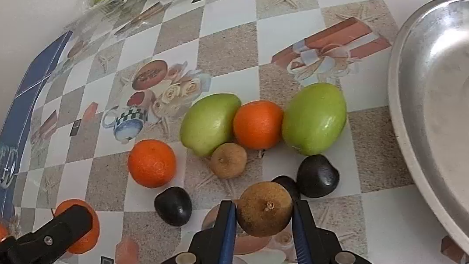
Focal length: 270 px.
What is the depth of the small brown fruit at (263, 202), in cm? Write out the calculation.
True span ~ 2.5 cm
Edges: (261, 181), (267, 236)
Apparent span = sqrt((267 - 261)**2 + (236 - 181)**2) = 55 px
Distance = focal length * true span / apparent span = 270 * 2.5 / 55 = 12.3 cm
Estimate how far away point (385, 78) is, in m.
0.19
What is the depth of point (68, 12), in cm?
46.8
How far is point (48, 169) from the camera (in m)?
0.29
